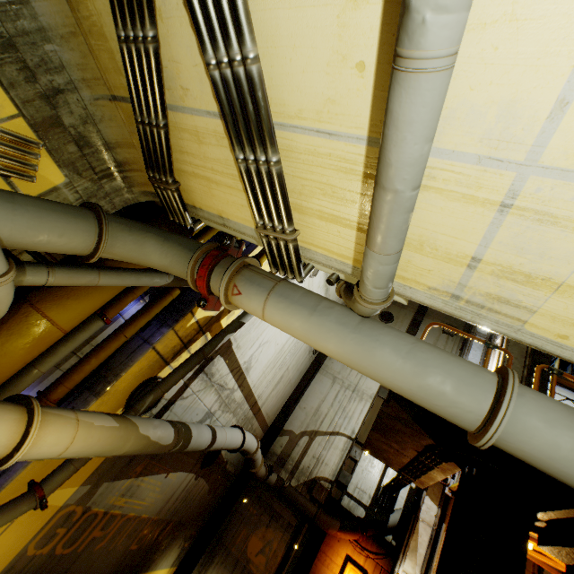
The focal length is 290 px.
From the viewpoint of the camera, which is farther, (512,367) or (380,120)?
(512,367)

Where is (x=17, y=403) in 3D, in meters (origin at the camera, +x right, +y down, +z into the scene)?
(-2.56, 1.10, 2.73)

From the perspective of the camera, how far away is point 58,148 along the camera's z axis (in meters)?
3.00

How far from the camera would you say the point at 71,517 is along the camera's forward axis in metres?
5.10

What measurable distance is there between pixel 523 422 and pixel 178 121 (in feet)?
11.6

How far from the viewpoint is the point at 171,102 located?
2451mm

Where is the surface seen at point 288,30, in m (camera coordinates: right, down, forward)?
(0.01, -1.41, 1.57)

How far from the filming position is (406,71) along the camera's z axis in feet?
3.85

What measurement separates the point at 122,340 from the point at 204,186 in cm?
307

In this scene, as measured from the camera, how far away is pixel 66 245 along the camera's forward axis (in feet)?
9.06

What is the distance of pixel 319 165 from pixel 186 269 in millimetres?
2037

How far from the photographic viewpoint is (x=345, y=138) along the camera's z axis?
1793 millimetres

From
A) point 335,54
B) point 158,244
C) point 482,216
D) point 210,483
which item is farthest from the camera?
point 210,483

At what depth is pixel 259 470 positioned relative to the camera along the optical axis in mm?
9461

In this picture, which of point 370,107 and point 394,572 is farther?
point 394,572

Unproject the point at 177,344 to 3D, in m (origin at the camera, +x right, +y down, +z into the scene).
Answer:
(-2.18, 1.15, 5.70)

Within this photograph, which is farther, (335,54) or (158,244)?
(158,244)

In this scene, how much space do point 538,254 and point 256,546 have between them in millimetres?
13343

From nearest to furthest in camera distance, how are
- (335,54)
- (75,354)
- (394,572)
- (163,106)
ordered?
(335,54), (163,106), (75,354), (394,572)

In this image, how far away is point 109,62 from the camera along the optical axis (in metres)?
2.56

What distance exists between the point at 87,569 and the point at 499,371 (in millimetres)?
8752

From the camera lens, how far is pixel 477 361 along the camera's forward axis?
1161 cm

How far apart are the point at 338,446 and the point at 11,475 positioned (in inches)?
440
